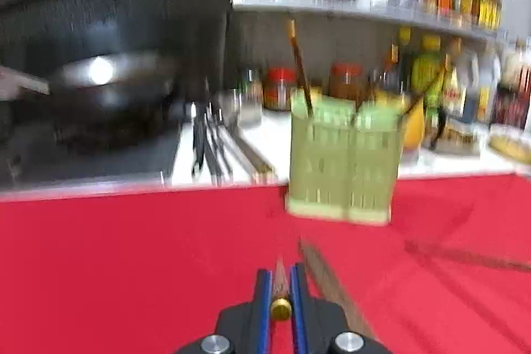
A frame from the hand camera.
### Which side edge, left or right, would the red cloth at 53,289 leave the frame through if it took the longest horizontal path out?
Right.

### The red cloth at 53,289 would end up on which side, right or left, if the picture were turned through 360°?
Left.

